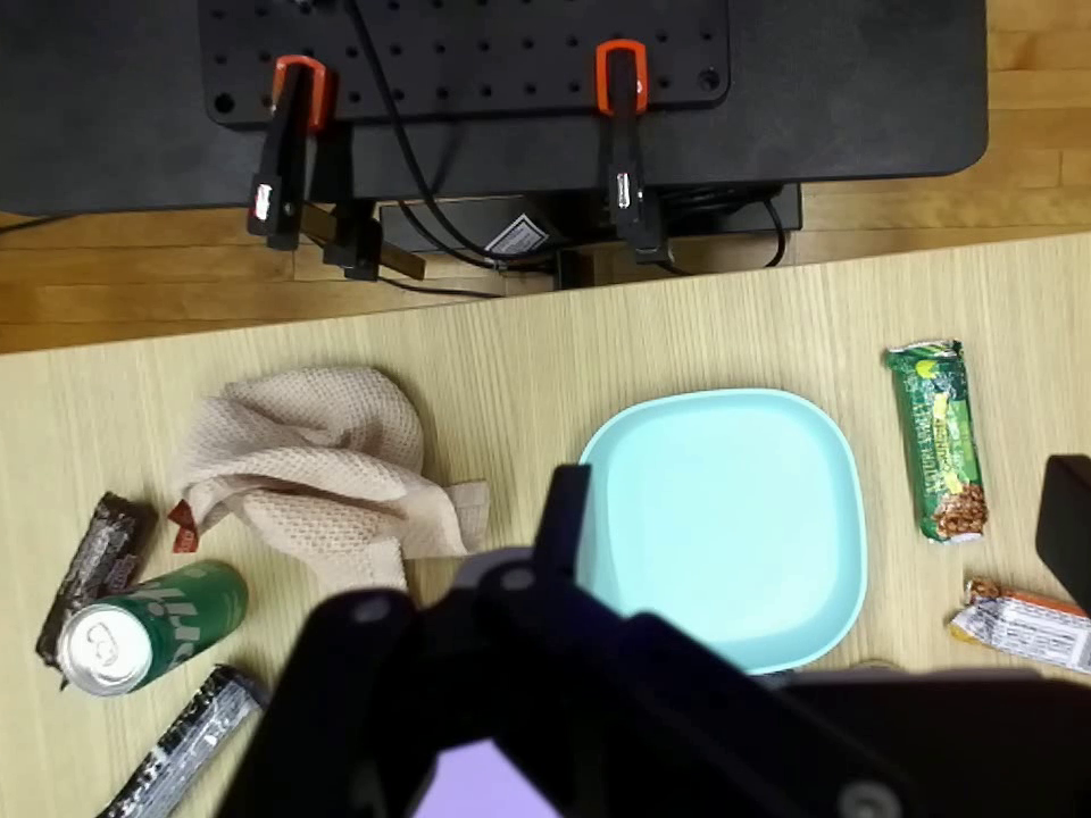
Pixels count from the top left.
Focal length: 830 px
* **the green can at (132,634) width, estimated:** 0.051 m.
